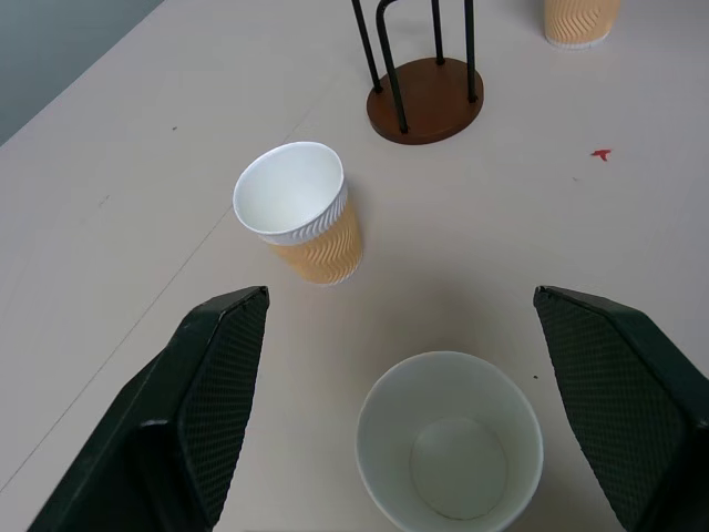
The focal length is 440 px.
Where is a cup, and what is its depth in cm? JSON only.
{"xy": [291, 198], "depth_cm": 29.1}
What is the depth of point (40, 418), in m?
0.34
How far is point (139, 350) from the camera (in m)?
0.35
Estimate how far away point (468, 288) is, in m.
0.30
